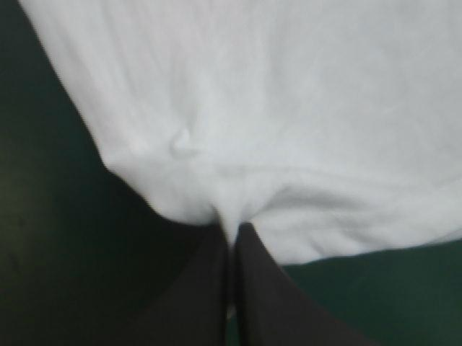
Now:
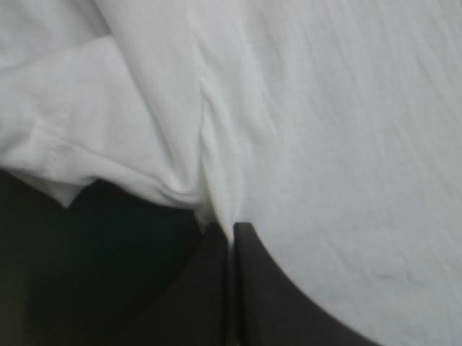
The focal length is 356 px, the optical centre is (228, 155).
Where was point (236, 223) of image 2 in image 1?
moved
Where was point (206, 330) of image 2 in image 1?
on the gripper
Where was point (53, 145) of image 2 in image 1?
out of view
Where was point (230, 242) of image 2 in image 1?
on the gripper
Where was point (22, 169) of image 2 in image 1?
out of view
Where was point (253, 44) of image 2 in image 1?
out of view
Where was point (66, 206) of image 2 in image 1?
out of view
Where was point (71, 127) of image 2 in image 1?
out of view
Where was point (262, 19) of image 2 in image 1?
out of view
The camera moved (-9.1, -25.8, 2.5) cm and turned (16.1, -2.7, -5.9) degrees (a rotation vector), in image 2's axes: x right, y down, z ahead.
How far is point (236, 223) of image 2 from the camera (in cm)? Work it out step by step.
In image 1: it moved, so can't triangulate
Depth by eye: about 11.6 cm
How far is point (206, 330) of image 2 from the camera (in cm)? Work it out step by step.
In image 1: it moves with the camera, so can't triangulate
Depth by eye: about 6.2 cm
